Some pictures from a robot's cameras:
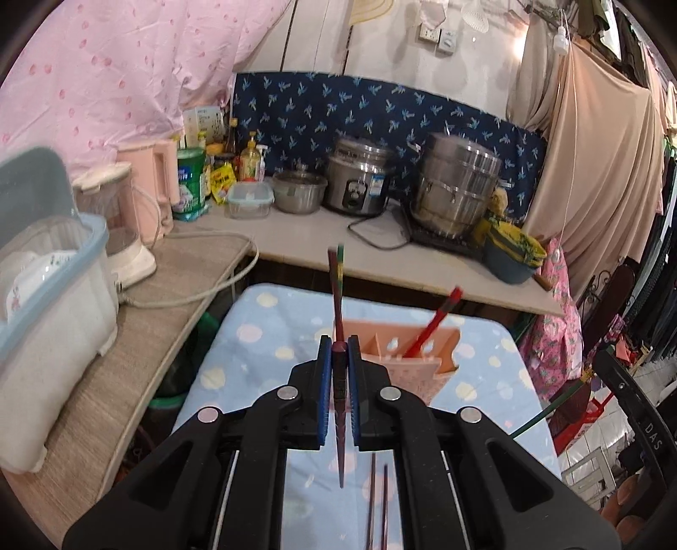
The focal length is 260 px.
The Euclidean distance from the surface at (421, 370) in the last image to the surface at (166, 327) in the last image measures 39 centimeters.
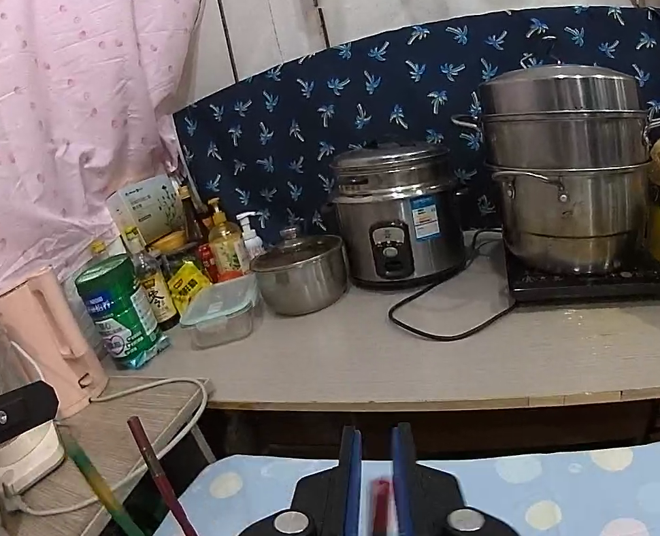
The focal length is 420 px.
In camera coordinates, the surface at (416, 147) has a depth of 75 centimeters.
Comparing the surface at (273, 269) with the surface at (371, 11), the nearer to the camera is the surface at (273, 269).
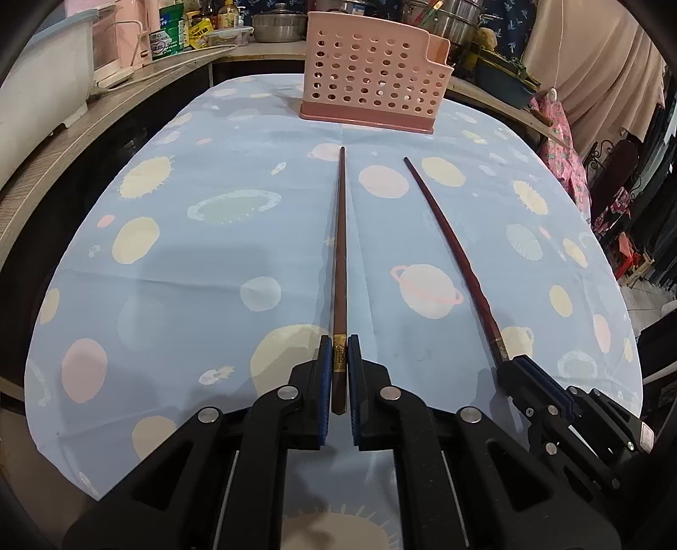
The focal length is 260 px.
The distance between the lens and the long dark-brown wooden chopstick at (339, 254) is 17 centimeters.
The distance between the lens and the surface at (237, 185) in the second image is 117 centimeters.
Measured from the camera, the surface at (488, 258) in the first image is 79 centimeters away.
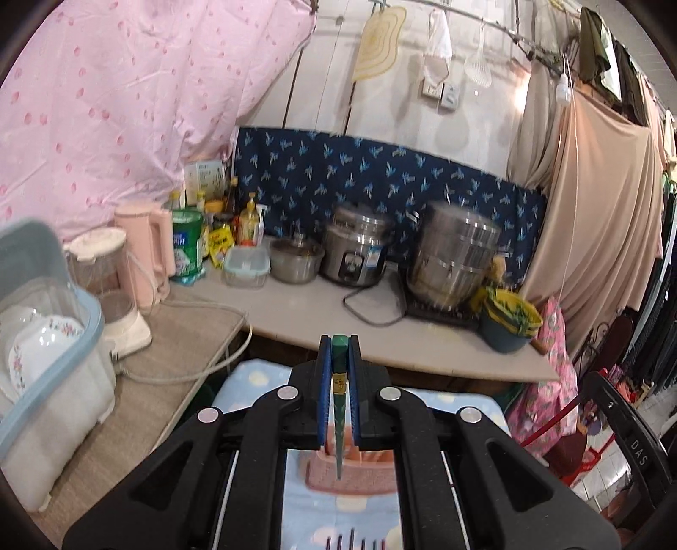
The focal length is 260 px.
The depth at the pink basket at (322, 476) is 29 centimeters.
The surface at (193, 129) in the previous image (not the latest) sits 25 centimeters from the camera.
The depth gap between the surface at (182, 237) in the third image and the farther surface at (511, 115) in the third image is 35 centimeters.
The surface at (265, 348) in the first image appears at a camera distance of 44 centimeters.
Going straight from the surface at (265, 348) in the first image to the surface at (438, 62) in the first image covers 129 centimeters.
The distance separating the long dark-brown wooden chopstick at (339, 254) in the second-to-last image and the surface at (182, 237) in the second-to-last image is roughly 12 centimeters.
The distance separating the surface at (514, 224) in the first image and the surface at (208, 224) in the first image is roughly 118 centimeters.
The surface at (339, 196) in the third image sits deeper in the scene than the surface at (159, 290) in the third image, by 6 centimeters.
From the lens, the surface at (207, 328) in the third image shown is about 13 centimeters away.
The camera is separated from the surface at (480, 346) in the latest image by 74 centimeters.
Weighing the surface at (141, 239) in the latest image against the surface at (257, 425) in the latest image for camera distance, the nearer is the surface at (257, 425) in the latest image.
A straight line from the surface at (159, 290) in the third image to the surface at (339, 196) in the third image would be 15 centimeters long.
